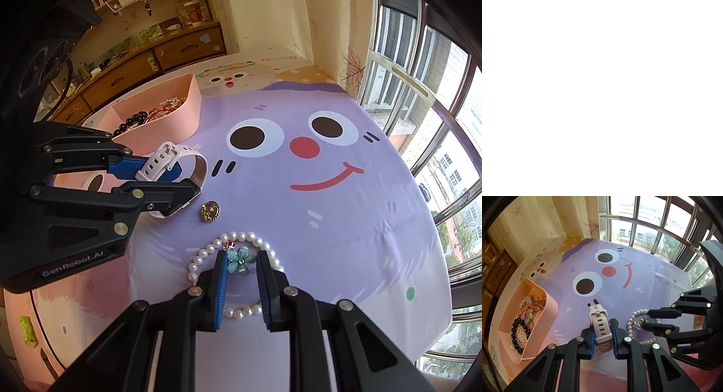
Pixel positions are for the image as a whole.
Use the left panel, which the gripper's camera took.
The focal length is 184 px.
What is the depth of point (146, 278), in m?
0.15
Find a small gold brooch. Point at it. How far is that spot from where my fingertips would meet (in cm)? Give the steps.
Where the fingertips would meet: at (243, 258), depth ~ 12.9 cm
Small gold brooch: at (210, 212), depth ~ 16.5 cm
Ahead = object depth - fingertip depth = 16.5 - 12.9 = 3.6 cm
Right of the fingertips ~ -2.9 cm
Down from the fingertips ~ -3.2 cm
Total distance = sqrt(ahead**2 + right**2 + down**2) = sqrt(3.6**2 + (-2.9)**2 + (-3.2)**2) = 5.6 cm
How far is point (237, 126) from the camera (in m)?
0.22
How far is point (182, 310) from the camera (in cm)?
6.1
